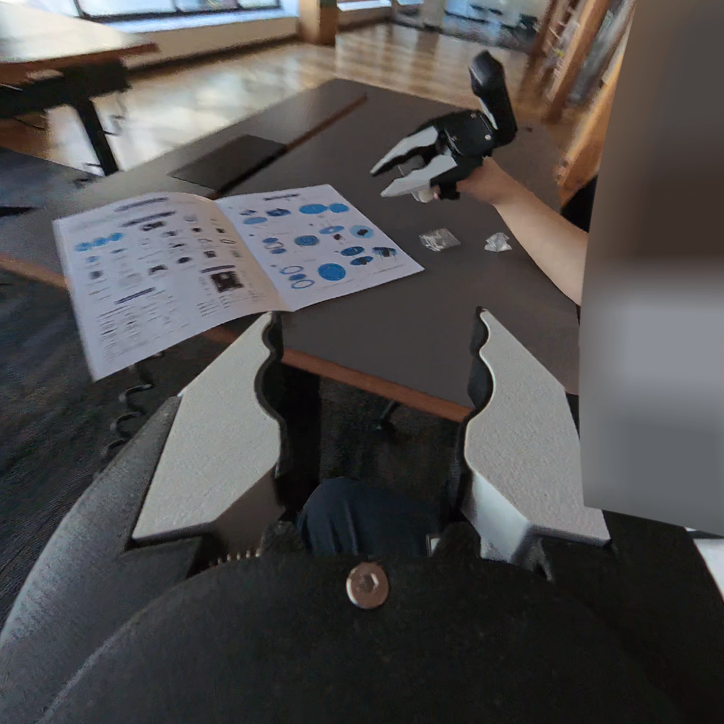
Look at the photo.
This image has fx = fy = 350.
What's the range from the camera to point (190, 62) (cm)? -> 378.3 cm
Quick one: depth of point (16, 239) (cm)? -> 44.6 cm
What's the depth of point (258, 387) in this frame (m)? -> 0.095 m
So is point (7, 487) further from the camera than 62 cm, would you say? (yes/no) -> yes
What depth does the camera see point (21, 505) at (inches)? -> 38.0 in
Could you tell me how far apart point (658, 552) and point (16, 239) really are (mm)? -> 641 mm
